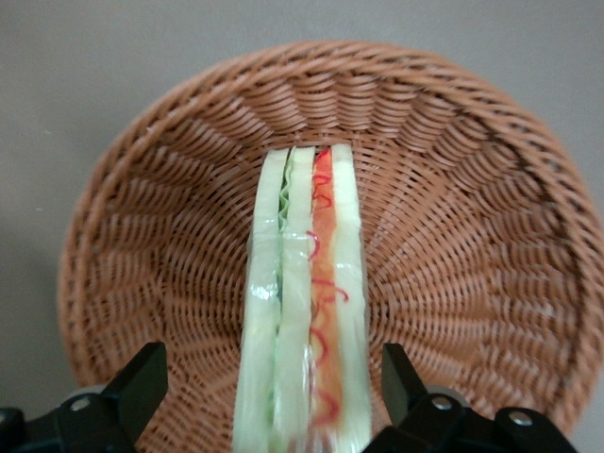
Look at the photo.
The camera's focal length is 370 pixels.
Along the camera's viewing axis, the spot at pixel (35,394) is 27 cm out.
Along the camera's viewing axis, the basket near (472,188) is 21 cm out.
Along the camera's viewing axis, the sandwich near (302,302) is 15 cm out.
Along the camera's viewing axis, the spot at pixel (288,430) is 13 cm out.
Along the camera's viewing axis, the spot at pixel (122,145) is 18 cm out.
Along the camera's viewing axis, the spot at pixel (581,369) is 19 cm out.
